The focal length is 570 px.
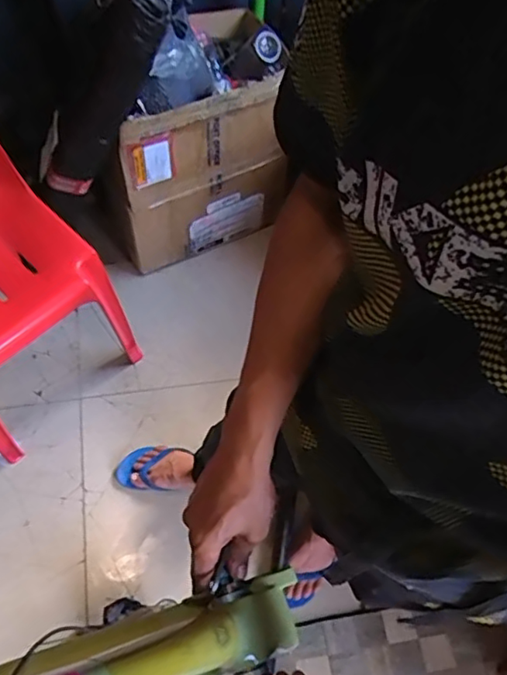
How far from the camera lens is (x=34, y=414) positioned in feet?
4.658

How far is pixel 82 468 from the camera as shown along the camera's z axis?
1.348 metres

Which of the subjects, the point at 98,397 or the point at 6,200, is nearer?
the point at 6,200

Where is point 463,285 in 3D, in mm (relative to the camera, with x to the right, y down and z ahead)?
(99, -24, 269)

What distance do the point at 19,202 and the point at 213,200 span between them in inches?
18.99

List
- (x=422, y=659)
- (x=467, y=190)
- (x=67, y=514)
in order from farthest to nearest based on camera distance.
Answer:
(x=67, y=514) > (x=422, y=659) > (x=467, y=190)

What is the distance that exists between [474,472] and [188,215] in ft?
4.101

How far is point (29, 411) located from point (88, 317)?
0.290 metres

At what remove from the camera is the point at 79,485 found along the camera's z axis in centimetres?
132.9

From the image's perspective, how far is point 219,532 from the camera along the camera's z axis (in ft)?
1.573

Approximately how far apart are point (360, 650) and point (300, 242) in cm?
103.8

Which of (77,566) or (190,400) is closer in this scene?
(77,566)

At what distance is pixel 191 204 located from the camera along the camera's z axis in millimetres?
1453

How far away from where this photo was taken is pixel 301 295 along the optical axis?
1.578ft

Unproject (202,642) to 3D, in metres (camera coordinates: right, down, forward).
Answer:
(-0.040, 0.241, 0.439)

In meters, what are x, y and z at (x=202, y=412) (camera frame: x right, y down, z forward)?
(-0.125, 0.185, 1.382)

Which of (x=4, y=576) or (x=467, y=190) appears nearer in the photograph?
(x=467, y=190)

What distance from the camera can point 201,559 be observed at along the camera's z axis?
19.38 inches

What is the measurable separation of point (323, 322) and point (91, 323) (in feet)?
3.743

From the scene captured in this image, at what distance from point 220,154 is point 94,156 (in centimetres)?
30.1

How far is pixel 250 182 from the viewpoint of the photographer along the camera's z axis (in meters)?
1.496

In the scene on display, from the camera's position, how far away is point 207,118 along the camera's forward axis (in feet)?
4.122

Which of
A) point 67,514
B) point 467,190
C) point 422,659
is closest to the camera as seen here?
point 467,190
